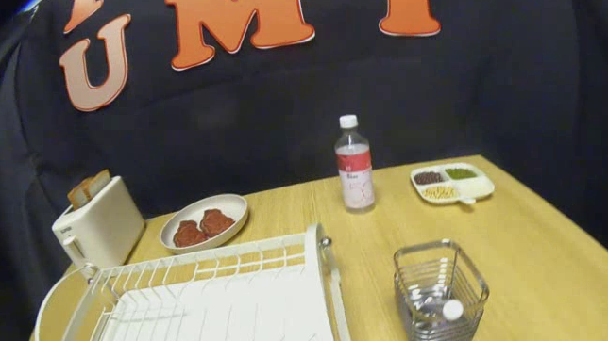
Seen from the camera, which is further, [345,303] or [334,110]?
[334,110]

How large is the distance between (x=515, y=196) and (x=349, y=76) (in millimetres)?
453

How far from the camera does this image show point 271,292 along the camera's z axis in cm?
36.1

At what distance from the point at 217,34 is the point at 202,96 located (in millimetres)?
173

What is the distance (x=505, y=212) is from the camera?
416 millimetres

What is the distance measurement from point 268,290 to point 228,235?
0.538 ft

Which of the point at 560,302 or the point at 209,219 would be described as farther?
the point at 209,219

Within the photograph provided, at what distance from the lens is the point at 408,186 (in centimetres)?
56.1

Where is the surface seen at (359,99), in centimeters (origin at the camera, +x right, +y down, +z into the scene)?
(11.7, -19.2, 69.0)

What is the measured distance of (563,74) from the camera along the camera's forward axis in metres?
0.597

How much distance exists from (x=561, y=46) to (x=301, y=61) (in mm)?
696

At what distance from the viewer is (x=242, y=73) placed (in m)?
0.671

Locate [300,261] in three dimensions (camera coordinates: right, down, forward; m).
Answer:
(-0.007, 0.145, 0.417)

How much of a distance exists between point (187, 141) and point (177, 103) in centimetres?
11.4

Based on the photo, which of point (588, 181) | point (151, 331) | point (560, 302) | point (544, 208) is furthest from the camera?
point (588, 181)

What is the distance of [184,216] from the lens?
0.612 metres

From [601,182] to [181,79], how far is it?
3.726ft

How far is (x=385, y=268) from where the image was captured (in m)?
0.364

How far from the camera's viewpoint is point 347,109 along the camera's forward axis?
69.9 centimetres

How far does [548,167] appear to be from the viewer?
0.684 metres

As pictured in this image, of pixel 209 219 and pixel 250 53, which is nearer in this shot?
pixel 209 219

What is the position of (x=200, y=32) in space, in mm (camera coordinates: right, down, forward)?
(-253, -382, 626)

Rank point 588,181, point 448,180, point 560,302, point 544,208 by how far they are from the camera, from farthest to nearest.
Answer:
point 588,181, point 448,180, point 544,208, point 560,302
